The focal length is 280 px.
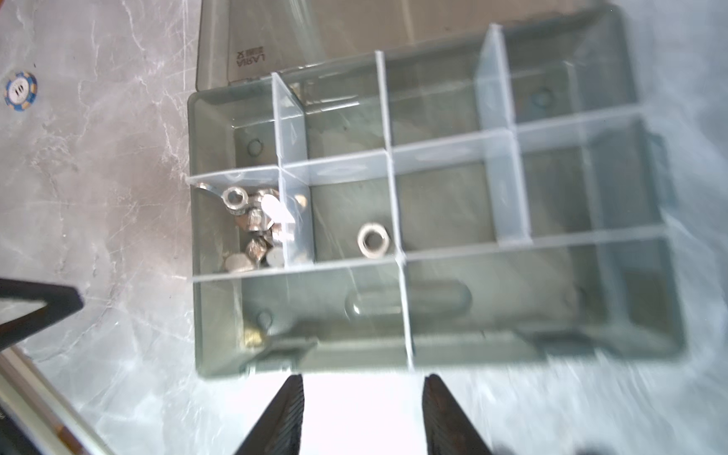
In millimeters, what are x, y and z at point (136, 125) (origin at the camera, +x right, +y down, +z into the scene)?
(-225, -95, 279)

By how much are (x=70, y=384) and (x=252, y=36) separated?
0.355 m

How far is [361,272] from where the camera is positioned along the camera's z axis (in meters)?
0.229

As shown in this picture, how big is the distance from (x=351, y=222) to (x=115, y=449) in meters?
0.290

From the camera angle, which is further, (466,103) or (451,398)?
(466,103)

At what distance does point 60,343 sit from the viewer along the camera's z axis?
0.893 feet

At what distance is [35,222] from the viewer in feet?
0.951

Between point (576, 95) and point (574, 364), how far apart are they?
184 mm

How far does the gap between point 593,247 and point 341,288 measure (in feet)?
0.618

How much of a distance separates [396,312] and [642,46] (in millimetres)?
262

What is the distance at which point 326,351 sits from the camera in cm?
22.1

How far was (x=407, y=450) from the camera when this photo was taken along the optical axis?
21.3 centimetres

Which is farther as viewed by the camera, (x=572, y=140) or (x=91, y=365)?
(x=91, y=365)

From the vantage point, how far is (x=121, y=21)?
293 millimetres

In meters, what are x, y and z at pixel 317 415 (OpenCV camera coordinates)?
(-0.038, 0.143, 0.226)

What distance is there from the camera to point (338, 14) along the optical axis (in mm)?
251

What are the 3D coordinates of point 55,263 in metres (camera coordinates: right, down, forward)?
(-0.310, 0.034, 0.281)

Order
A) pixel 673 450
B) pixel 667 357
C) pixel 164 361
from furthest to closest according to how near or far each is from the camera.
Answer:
pixel 164 361 → pixel 673 450 → pixel 667 357

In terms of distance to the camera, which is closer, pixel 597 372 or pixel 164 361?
pixel 597 372

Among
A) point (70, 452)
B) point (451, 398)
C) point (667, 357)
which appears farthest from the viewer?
point (70, 452)

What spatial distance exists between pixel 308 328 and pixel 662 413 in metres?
0.254

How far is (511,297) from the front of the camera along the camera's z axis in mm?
209

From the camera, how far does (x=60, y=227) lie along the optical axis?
0.284 m
